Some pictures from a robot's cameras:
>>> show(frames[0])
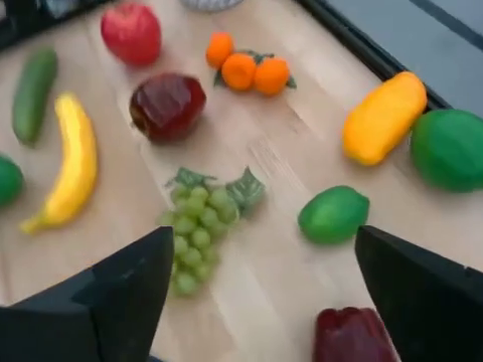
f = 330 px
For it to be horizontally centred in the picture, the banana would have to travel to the right.
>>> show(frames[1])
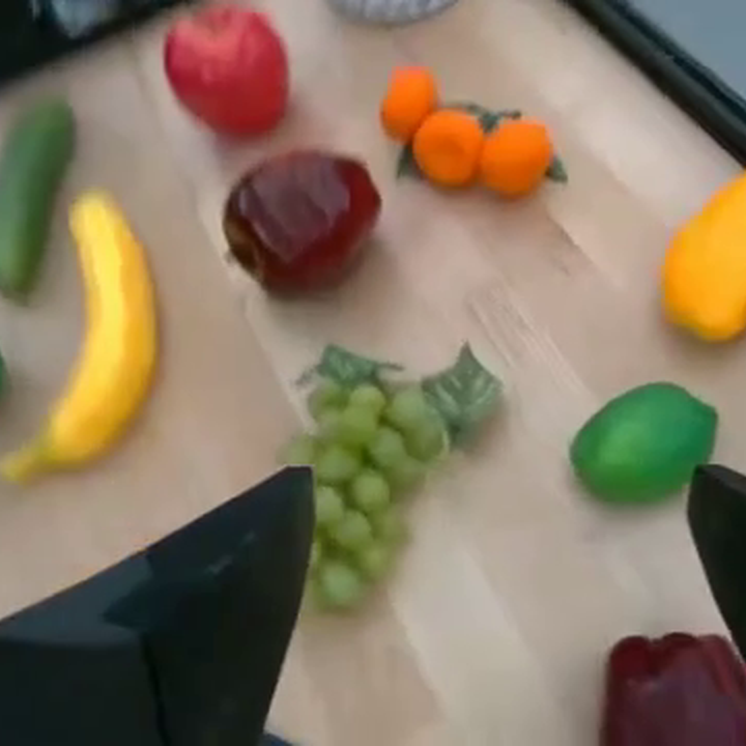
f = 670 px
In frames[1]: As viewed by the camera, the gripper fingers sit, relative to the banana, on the right.
